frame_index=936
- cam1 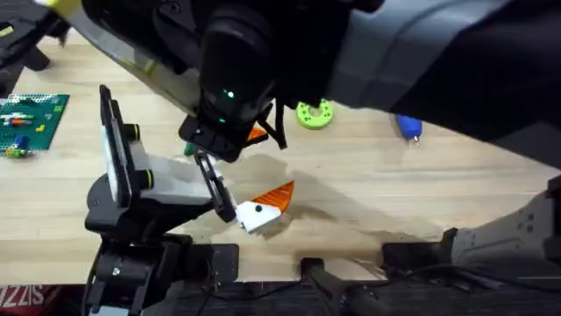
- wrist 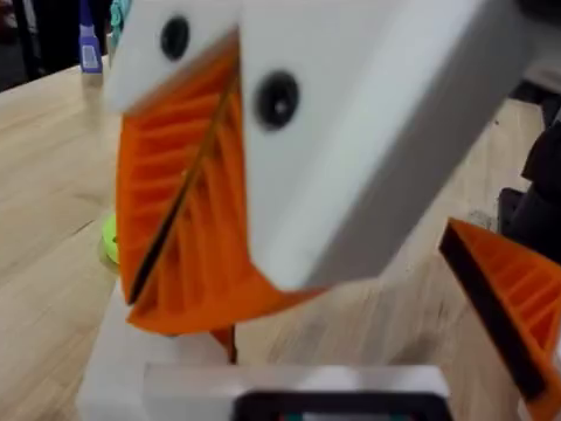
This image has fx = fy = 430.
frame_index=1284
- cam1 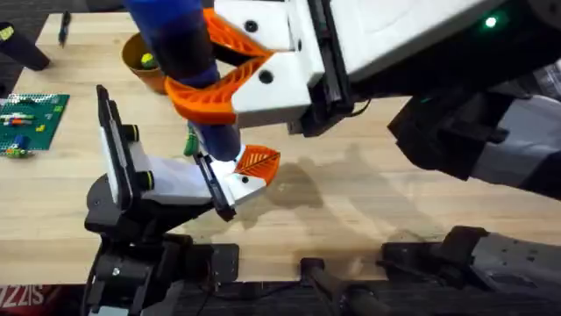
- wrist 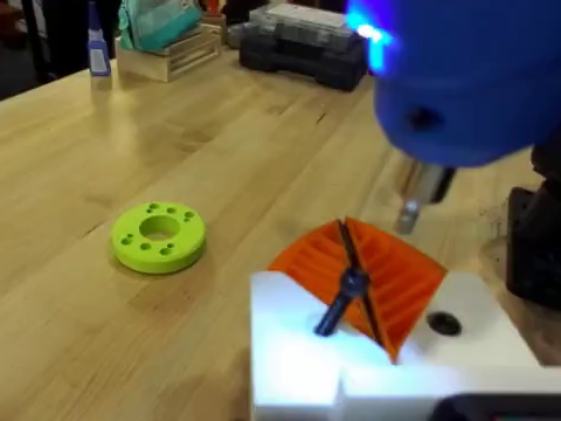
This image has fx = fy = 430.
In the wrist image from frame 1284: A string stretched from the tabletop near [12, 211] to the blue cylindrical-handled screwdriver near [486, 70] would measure 46.8 cm.
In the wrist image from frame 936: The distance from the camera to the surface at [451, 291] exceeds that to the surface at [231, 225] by 31.4 cm.
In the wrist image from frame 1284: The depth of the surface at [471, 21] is 6.6 cm.
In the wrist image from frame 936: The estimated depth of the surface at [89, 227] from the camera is 41.0 cm.
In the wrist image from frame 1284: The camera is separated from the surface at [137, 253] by 37.0 cm.
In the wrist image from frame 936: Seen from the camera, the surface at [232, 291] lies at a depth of 10.3 cm.
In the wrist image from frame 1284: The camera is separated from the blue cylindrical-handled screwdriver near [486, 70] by 6.9 cm.
